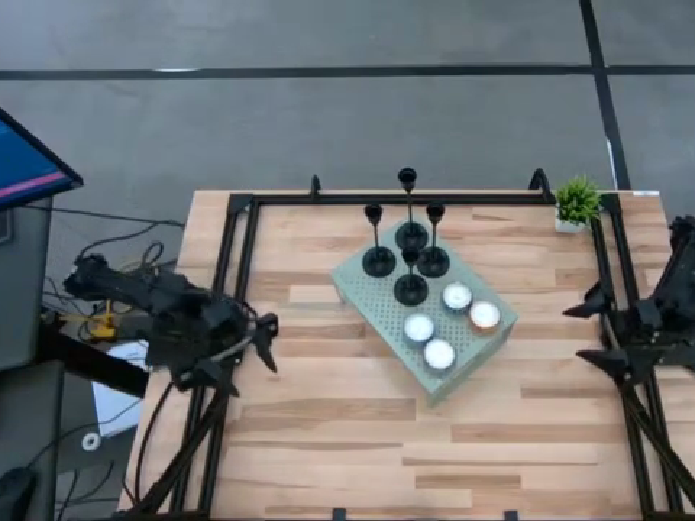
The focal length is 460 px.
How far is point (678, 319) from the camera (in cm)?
76.7
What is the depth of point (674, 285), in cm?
87.2
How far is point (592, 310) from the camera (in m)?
0.82
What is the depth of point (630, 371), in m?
0.75
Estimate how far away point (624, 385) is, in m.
0.75
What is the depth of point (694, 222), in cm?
98.8
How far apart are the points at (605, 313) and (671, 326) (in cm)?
11.1
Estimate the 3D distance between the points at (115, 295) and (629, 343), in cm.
100.2
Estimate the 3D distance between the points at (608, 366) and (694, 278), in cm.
27.8
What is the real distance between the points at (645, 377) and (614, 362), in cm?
5.3
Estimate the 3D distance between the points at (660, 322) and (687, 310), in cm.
6.0
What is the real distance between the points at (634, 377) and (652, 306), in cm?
11.7
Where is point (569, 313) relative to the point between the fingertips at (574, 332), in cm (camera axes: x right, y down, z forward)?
0.1, -2.9, 2.5
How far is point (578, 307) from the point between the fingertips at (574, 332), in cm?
4.8
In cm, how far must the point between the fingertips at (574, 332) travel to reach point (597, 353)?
5.0
